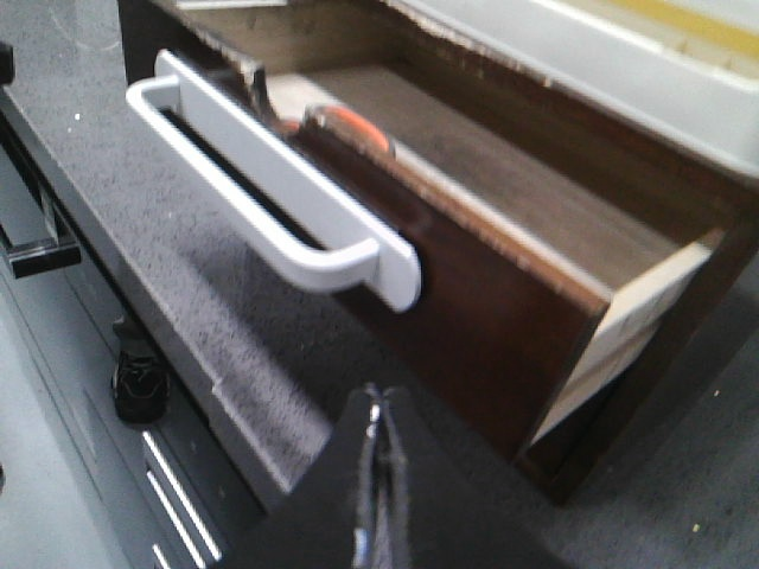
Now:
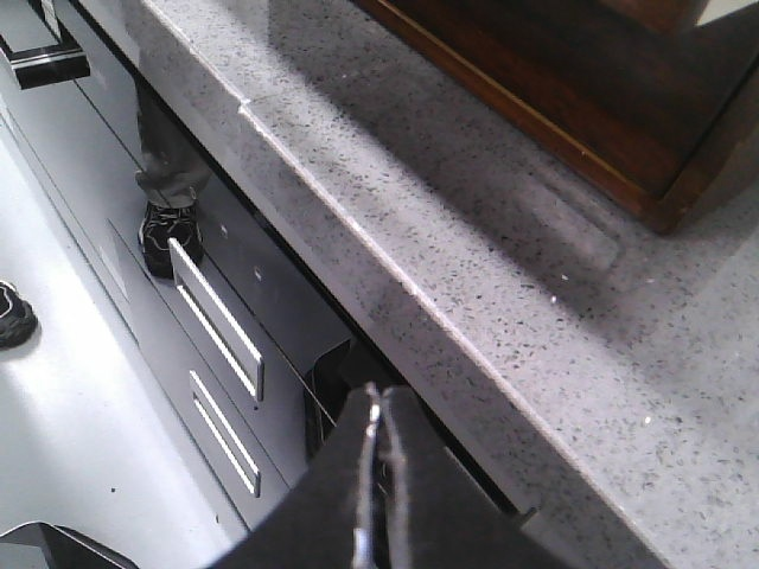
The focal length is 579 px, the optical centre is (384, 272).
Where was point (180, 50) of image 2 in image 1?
[166, 323]
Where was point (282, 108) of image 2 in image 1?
[248, 386]
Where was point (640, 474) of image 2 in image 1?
out of view
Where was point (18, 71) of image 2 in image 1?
[15, 264]
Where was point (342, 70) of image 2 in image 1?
[301, 340]
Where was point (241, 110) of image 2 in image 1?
[213, 390]
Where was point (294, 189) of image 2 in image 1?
[254, 464]
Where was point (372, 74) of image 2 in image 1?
[326, 342]
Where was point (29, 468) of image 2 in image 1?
out of view
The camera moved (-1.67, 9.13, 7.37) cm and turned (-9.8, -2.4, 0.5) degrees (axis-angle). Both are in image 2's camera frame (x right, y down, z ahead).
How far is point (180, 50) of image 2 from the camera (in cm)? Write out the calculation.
Same point in image 1: (166, 323)
Lens distortion: small
Corrected for the turn = (166, 323) rotated by (9.8, 2.4, -0.5) degrees = (193, 225)
Parallax in y = 225 - 50 = 175 px
Pixels from centre = 225 - 272 = -47 px
Depth = (focal length × move down - pixels from centre × move ahead) / parallax = (579 × 9.13 - (-47) × 7.37) / 175 = (5286.27 - (-346.39)) / 175 = 5632.66 / 175 = 32.2 cm
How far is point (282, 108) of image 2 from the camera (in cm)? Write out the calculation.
Same point in image 1: (248, 386)
Lens distortion: small
Corrected for the turn = (248, 386) rotated by (9.8, 2.4, -0.5) degrees = (276, 286)
Parallax in y = 286 - 108 = 178 px
Pixels from centre = 286 - 272 = 14 px
Depth = (focal length × move down - pixels from centre × move ahead) / parallax = (579 × 9.13 - 14 × 7.37) / 178 = (5286.27 - 103.18) / 178 = 5183.09 / 178 = 29.1 cm
